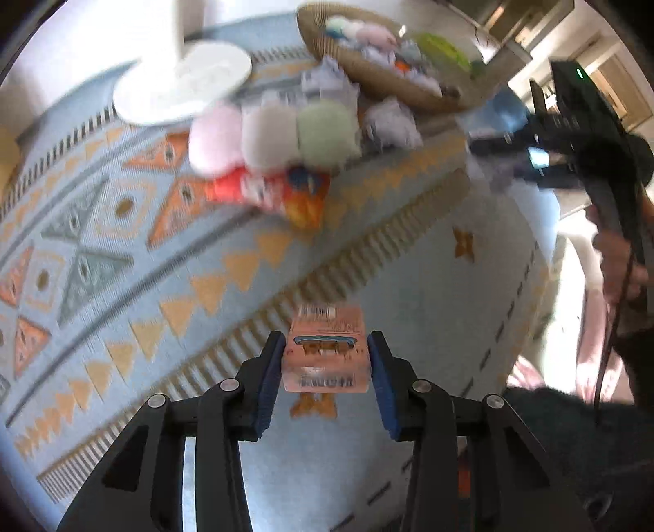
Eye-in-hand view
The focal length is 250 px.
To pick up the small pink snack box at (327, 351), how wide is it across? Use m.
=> I'd say 0.04 metres.
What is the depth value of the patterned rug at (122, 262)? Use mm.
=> About 123 millimetres.
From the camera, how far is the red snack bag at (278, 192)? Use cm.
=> Maybe 16 centimetres.
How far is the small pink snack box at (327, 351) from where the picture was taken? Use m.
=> Maybe 0.10 metres.
